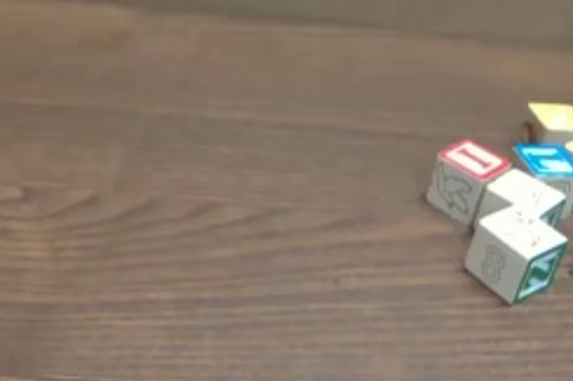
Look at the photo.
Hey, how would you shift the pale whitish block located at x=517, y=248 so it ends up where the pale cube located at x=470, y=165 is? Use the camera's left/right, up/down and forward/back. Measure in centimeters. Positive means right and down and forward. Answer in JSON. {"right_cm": -0.5, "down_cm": -3.4, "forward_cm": 5.5}
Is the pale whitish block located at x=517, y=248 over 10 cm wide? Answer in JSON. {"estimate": false}
